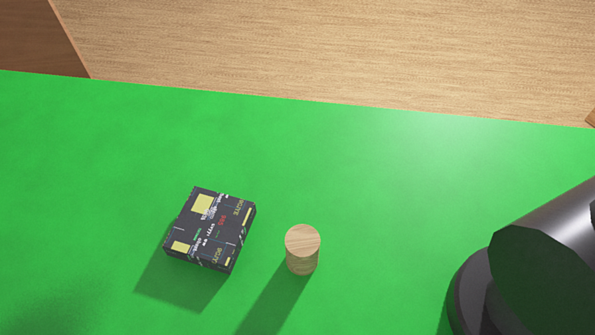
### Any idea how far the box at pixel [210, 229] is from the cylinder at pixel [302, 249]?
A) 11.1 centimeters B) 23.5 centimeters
A) 11.1 centimeters

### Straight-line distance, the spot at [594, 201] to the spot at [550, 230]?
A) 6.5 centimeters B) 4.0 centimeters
B) 4.0 centimeters

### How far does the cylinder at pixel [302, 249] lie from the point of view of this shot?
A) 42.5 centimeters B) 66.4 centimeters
A) 42.5 centimeters

